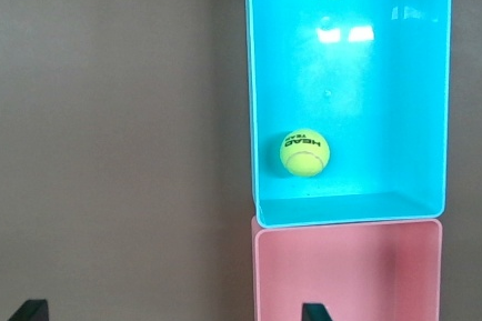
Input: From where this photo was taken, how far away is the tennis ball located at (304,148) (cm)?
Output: I'd say 57 cm.
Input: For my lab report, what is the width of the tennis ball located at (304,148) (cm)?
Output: I'd estimate 6 cm.
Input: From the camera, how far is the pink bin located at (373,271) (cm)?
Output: The pink bin located at (373,271) sits about 66 cm away.
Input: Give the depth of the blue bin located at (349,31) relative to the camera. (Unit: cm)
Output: Its depth is about 61 cm.
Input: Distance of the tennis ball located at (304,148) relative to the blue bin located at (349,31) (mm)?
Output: About 185 mm apart.
